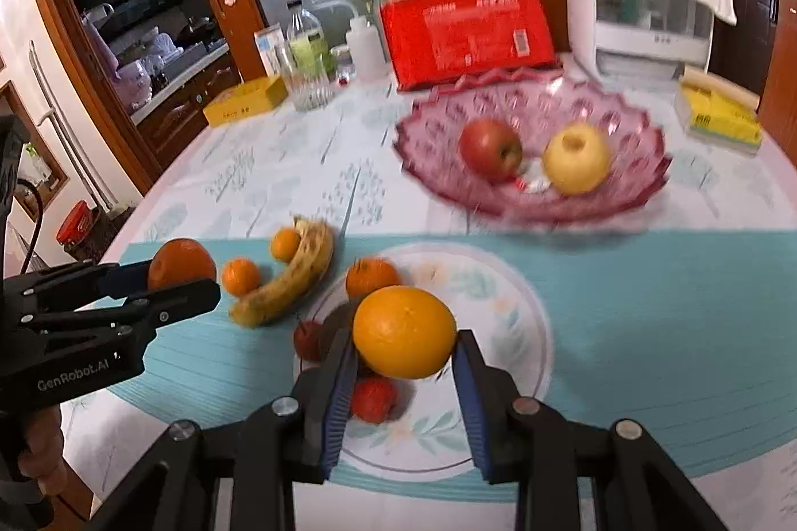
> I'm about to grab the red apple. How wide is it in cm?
7.0
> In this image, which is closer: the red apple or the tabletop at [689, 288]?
tabletop
